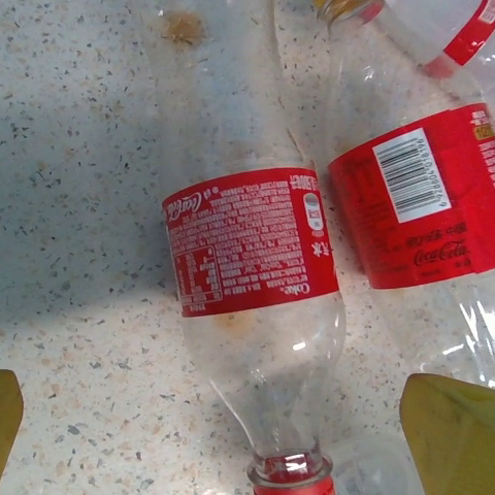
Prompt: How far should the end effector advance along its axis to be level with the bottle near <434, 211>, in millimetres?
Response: ~81mm

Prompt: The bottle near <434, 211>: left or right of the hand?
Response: right

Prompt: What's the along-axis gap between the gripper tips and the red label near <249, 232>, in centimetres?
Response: ~5.3cm

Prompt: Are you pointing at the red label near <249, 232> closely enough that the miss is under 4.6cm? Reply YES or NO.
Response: YES

